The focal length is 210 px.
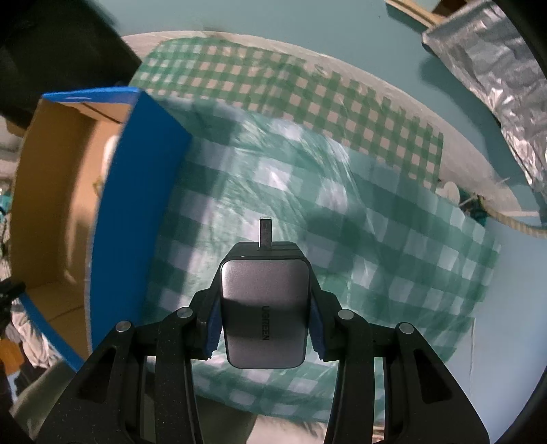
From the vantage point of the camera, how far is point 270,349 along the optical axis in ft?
0.299

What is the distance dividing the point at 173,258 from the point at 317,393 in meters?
0.265

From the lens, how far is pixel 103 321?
13.6 centimetres

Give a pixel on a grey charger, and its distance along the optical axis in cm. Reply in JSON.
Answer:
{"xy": [263, 307], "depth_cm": 9.1}

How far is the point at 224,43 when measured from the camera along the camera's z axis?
51.3cm

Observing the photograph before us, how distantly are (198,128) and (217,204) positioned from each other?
91mm

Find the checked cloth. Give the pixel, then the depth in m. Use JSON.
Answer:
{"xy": [392, 246], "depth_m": 0.206}

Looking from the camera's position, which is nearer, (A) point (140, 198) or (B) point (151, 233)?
(A) point (140, 198)

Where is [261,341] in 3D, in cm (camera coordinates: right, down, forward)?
(-0.2, 5.9, 9.1)

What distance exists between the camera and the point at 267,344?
3.59 inches

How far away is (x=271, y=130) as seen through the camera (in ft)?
0.686

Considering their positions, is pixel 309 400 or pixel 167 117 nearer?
pixel 167 117

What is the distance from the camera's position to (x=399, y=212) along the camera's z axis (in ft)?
0.670

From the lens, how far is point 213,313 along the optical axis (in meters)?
0.082

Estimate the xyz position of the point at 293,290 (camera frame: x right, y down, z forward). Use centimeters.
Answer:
(1.3, 3.1, 9.1)

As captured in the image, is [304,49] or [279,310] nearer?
[279,310]

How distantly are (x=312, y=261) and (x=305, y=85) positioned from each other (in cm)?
52.9

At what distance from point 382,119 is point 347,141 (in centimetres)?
14.9

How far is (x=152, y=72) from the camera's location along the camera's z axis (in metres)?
0.544
